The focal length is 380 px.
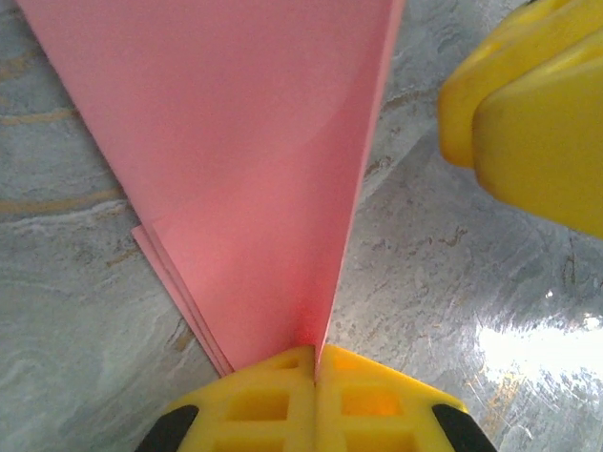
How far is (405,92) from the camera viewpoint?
12.2 cm

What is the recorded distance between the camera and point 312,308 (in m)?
0.095

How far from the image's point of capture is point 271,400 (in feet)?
0.233

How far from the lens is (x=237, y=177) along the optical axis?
8.6 cm

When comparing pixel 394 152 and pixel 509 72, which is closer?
pixel 509 72

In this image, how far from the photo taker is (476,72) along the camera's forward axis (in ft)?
0.214

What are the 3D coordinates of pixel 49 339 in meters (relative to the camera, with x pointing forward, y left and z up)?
(0.068, 0.046, -0.021)

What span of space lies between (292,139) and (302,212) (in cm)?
1.9

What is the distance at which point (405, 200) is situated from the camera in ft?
0.390

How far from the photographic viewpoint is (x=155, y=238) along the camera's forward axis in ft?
0.253

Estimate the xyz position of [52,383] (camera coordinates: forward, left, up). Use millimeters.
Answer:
(68, 45, -29)

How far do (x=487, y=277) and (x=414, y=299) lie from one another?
0.041 meters

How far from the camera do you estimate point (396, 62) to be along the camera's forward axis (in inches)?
4.74

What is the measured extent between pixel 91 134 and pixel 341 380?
6.8 cm

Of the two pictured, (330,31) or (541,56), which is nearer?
(541,56)

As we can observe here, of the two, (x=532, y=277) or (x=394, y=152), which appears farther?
(x=532, y=277)

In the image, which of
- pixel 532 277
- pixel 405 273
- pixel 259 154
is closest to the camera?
pixel 259 154

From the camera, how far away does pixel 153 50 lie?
0.078 metres

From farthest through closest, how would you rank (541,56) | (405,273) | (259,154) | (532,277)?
(532,277), (405,273), (259,154), (541,56)

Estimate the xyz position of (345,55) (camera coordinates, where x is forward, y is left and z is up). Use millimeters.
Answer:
(109, -13, 50)

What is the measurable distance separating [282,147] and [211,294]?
40mm

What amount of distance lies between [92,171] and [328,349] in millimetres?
62
